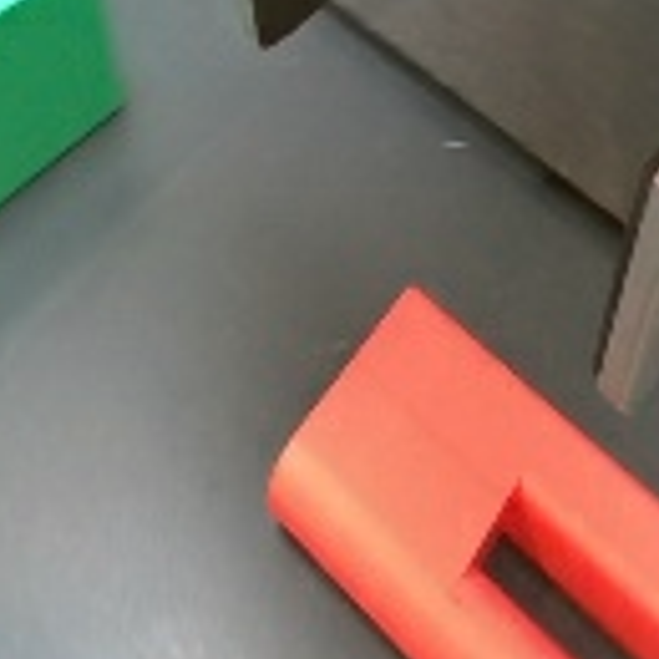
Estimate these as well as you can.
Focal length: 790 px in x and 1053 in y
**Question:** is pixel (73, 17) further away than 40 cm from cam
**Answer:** No.

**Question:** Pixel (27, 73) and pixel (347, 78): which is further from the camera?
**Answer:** pixel (347, 78)

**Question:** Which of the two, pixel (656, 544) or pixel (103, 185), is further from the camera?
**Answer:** pixel (103, 185)

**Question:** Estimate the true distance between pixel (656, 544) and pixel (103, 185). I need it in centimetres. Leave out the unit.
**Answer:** 19.4

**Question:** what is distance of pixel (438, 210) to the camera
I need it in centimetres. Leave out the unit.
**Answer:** 27.2

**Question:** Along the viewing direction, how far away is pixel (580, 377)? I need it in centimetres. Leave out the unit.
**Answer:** 24.2

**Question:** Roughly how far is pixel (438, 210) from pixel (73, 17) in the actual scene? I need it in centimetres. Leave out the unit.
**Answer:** 12.7

